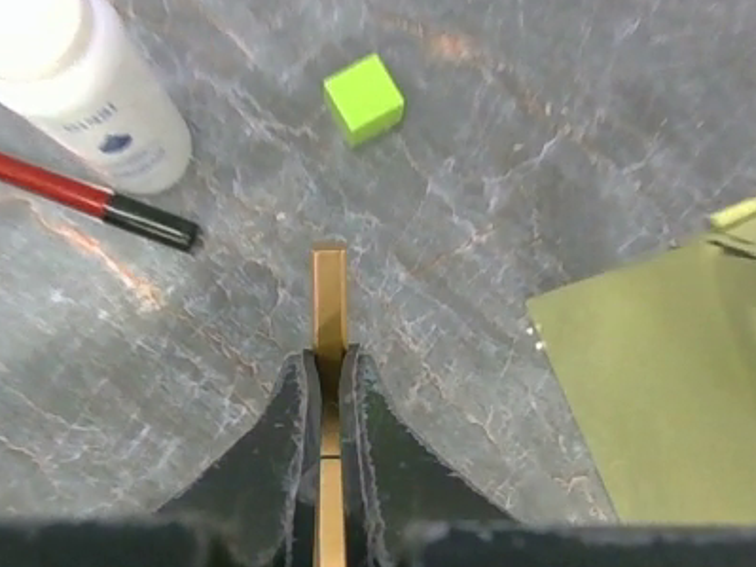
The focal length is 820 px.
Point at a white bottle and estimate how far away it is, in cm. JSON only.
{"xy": [36, 29], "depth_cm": 20.9}
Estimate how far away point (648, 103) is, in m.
0.36
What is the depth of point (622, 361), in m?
0.26
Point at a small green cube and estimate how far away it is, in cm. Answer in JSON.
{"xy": [360, 88], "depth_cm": 33.2}
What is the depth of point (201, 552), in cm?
3.5
